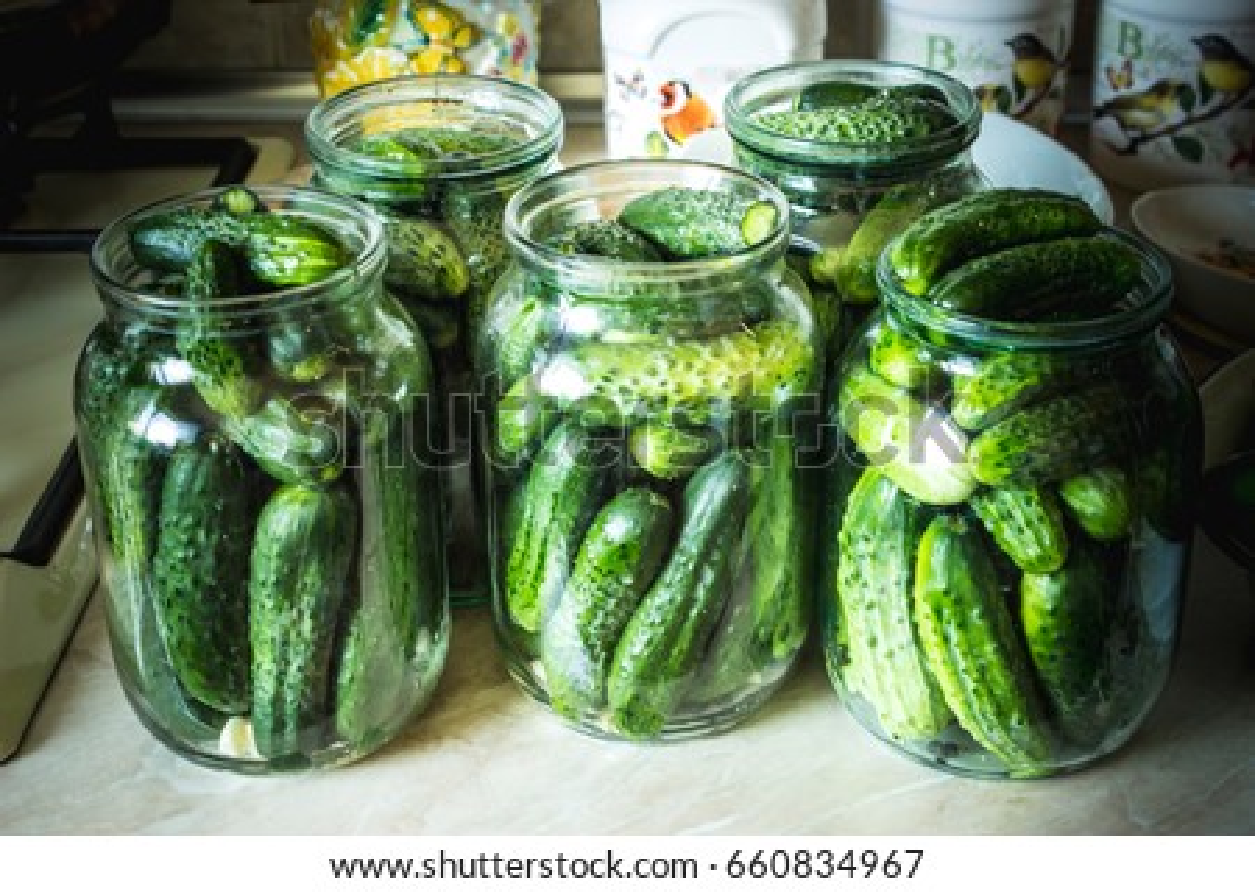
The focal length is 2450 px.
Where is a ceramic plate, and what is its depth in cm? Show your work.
Location: (991, 154)
Opposite edges: (695, 137), (1097, 177)
Size in pixels = sqrt((1097 - 695)**2 + (177 - 137)**2) = 404 px
Actual size ~ 18.3 cm
Distance from the camera = focal length * actual size / size in pixels = 2450 * 18.3 / 404 = 111.0 cm
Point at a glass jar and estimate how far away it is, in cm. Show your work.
Location: (260, 478)
Opposite edges: (232, 188), (294, 767)
Size in pixels = sqrt((294 - 232)**2 + (767 - 188)**2) = 582 px
Actual size ~ 18.8 cm
Distance from the camera = focal length * actual size / size in pixels = 2450 * 18.8 / 582 = 79.1 cm
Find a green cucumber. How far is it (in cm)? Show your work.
Location: (662, 380)
Opposite edges: (500, 408), (812, 358)
Size in pixels = sqrt((812 - 500)**2 + (408 - 358)**2) = 316 px
Actual size ~ 10.1 cm
Distance from the camera = focal length * actual size / size in pixels = 2450 * 10.1 / 316 = 78.3 cm
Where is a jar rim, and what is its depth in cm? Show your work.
Location: (1044, 333)
Opposite edges: (893, 316), (1169, 302)
Size in pixels = sqrt((1169 - 893)**2 + (316 - 302)**2) = 276 px
Actual size ~ 8.5 cm
Distance from the camera = focal length * actual size / size in pixels = 2450 * 8.5 / 276 = 75.5 cm
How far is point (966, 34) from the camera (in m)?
1.172
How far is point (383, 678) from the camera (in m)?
0.823
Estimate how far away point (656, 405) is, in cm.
78.0
